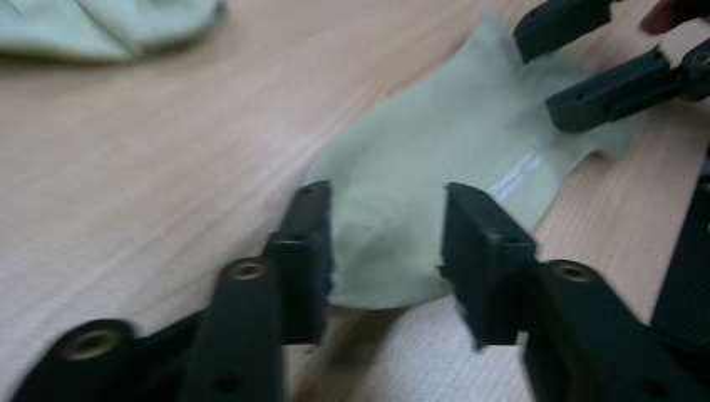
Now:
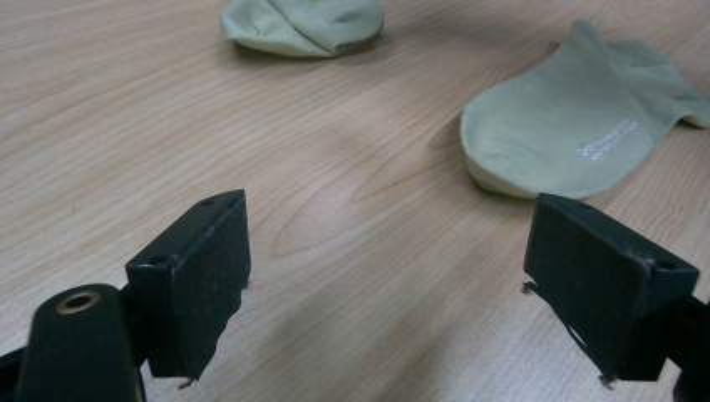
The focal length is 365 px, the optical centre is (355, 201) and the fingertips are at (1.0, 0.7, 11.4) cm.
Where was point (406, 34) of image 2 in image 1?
[263, 20]
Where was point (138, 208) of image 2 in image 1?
out of view
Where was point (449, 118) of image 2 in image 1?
[303, 154]
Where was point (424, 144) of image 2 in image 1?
[258, 204]
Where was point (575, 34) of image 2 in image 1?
[481, 29]
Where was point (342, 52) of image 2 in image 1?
[151, 52]
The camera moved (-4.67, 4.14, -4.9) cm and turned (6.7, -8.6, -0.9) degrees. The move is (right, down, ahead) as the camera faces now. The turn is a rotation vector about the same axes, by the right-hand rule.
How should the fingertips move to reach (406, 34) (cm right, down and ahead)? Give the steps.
In image 1: (263, 20)
Lens distortion: small
With the camera's turn undone = (263, 20) rotated by (-6.7, 8.6, 0.9) degrees = (325, 73)
Shift in x = 325 − 406 = -81 px
Pixels from centre = 325 − 355 = -30 px
Depth = (focal length × move right − pixels from centre × move ahead) / shift = (365 × (-4.67) − (-30) × (-4.9)) / (-81) = (-1704.55 − 147) / (-81) = -1851.55 / (-81) = 22.9 cm
Right of the camera = (x − centre x) × depth / focal length = (406 − 355) × 22.9 / 365 = 3.2 cm
Down from the camera = (y − centre y) × depth / focal length = (34 − 201) × 22.9 / 365 = -10.5 cm
From the fingertips = (right, down, depth) − fingertips = (3.2, -10.5, 22.9) − (1.0, 0.7, 11.4) = (2.2, -11.2, 11.5) cm
Between the fingers? no
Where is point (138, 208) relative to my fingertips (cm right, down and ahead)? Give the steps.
In image 1: out of view, so can't triangulate
Estimated depth ≈ 13.7 cm
Right of the camera = (x − centre x) × depth / focal length = (138 − 355) × 13.7 / 365 = -8.1 cm
Down from the camera = (y − centre y) × depth / focal length = (208 − 201) × 13.7 / 365 = 0.3 cm
From the fingertips = (right, down, depth) − fingertips = (-8.1, 0.3, 13.7) − (1.0, 0.7, 11.4) = (-9.1, -0.4, 2.3) cm
Between the fingers? no
